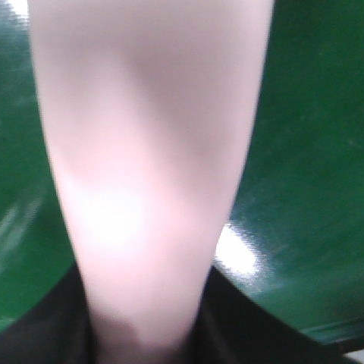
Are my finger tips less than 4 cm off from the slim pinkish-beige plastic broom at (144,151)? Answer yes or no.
No
